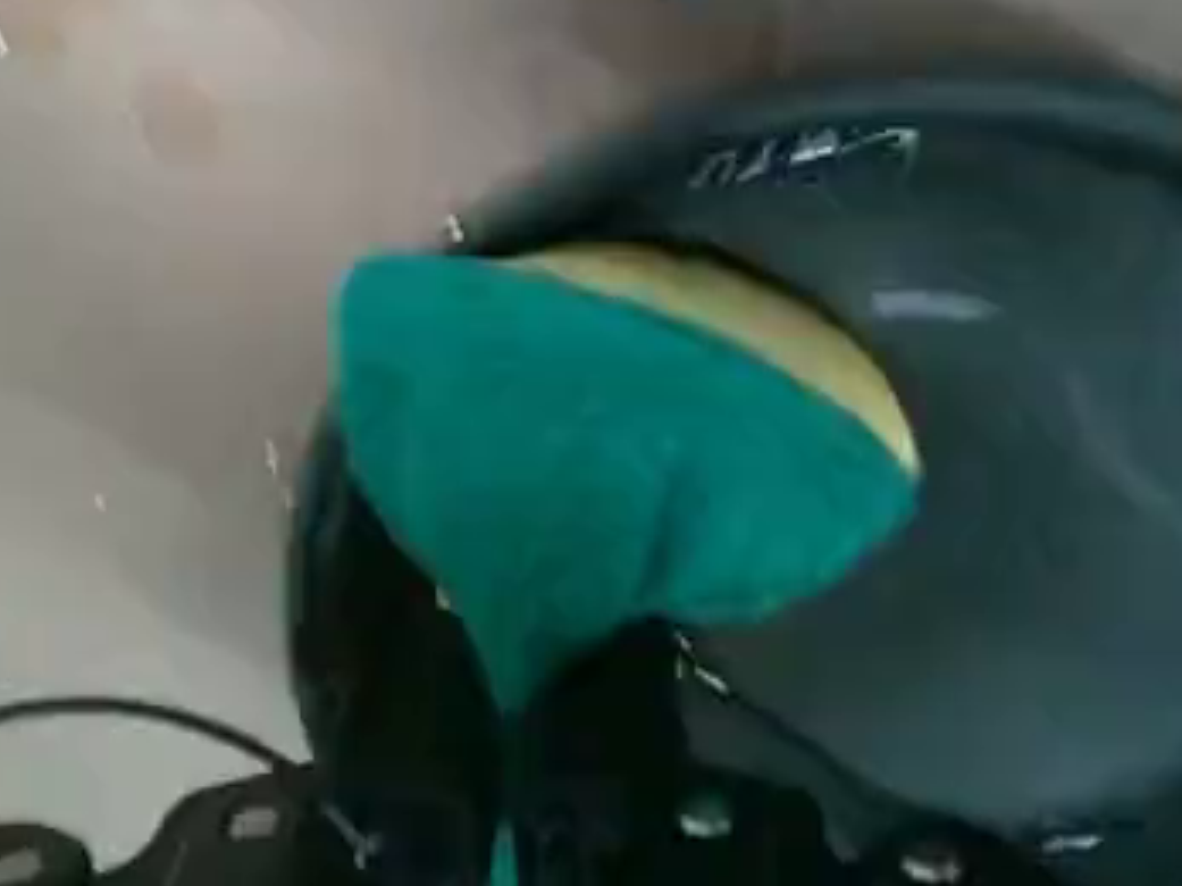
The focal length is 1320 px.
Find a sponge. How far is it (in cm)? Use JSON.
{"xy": [608, 451], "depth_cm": 13.7}
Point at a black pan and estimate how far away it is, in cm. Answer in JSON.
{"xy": [1146, 516], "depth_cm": 17.2}
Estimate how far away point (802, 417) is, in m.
0.142
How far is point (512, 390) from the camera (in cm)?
13.9
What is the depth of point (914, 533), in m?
0.180
